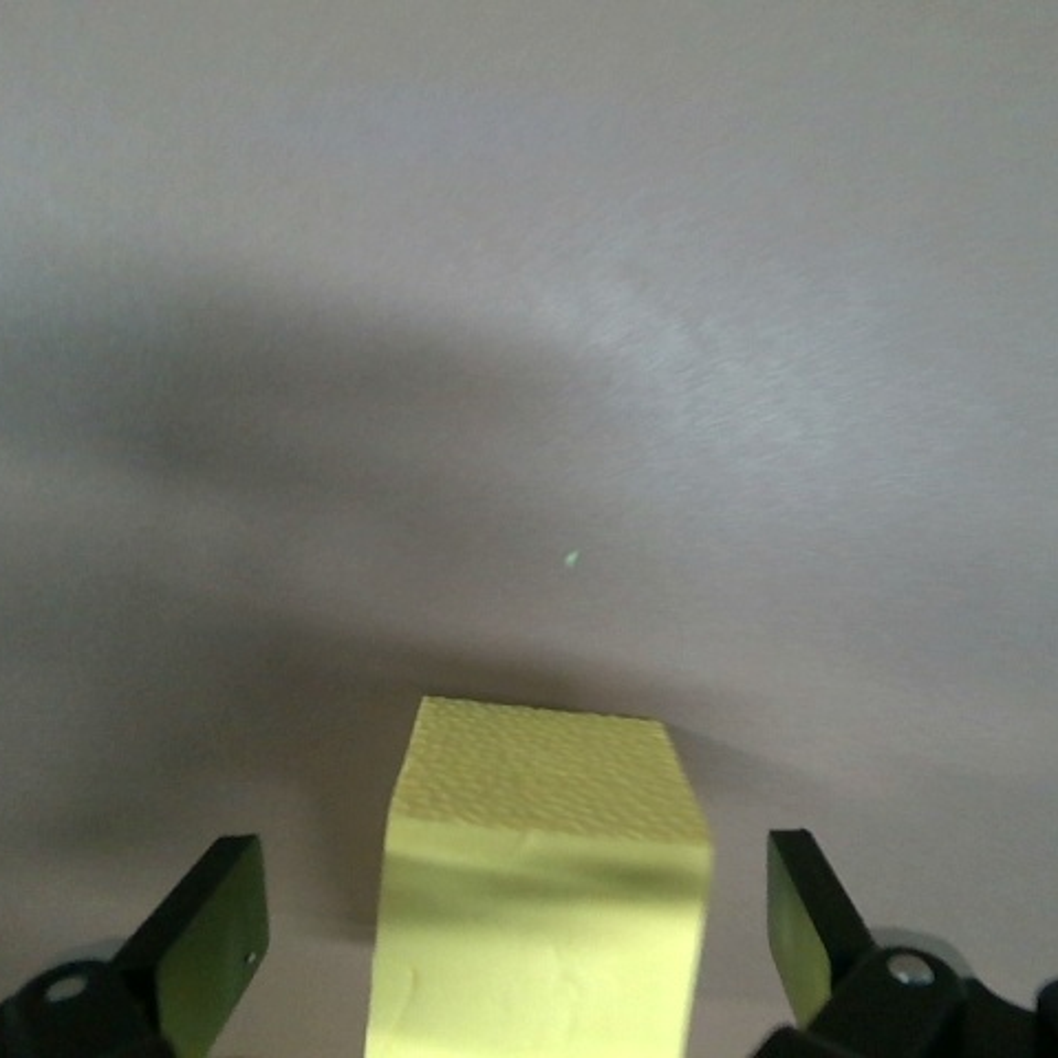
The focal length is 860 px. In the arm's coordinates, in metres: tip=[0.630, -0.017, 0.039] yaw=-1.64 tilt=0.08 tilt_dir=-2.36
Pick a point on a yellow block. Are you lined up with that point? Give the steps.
Yellow block: pixel (543, 882)
Where the gripper would land: (517, 842)
Offset right in the picture ≈ 0.005 m
Offset up in the picture ≈ 0.002 m
Picture right, in the arm's axes = (cos(yaw), sin(yaw)) = (cos(-1.64), sin(-1.64)) = (-0.069, -0.998)
Picture up, in the arm's axes = (-sin(yaw), cos(yaw)) = (0.998, -0.069)
Move = offset right * picture right + offset up * picture up = 0.005 * (-0.069, -0.998) + 0.002 * (0.998, -0.069) = (0.002, -0.005) m
Goal = tip + move = (0.630, -0.017) + (0.002, -0.005) = (0.632, -0.022) m
Length of the move = sqrt(0.002^2 + (-0.005)^2) = 0.005 m
Lined up (within 0.02 m)? 0.005 < 0.02, so yes
